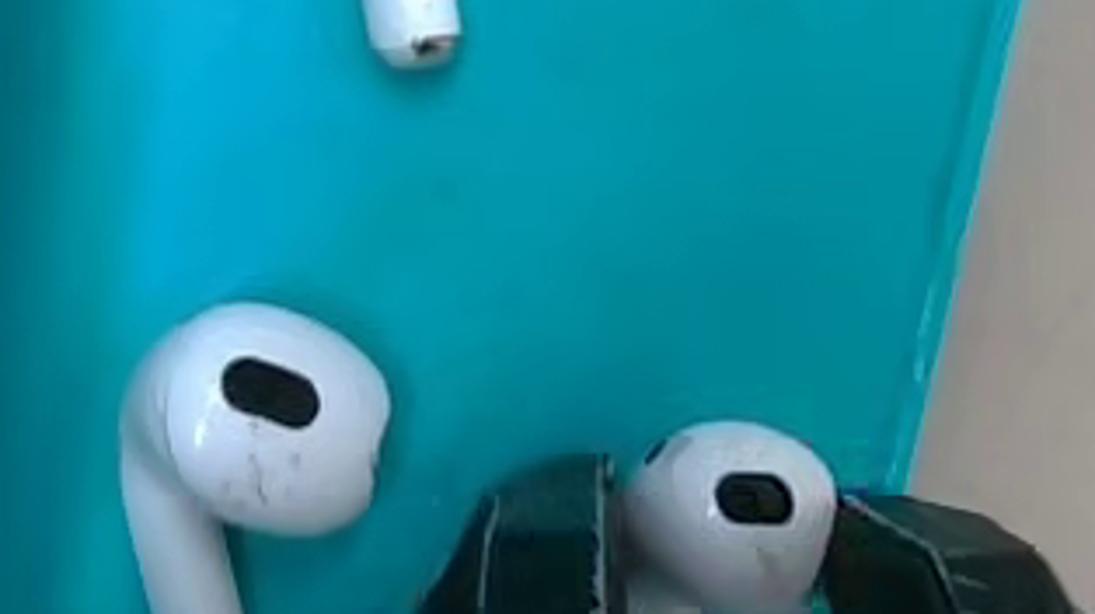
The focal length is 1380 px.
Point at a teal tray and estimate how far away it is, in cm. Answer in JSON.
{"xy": [81, 92], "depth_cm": 8.7}
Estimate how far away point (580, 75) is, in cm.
9.8
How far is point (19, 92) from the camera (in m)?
0.084
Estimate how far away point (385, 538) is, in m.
0.100
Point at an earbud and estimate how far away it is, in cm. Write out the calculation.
Position in the image: (252, 423)
Edge pixels: (150, 610), (319, 325)
Apparent span = √((319 − 150)² + (610 − 325)²) = 331 px
Physical span ≈ 2.2 cm
Depth = focal length × physical span ÷ apparent span = 1380 × 2.2 ÷ 331 = 9.2 cm
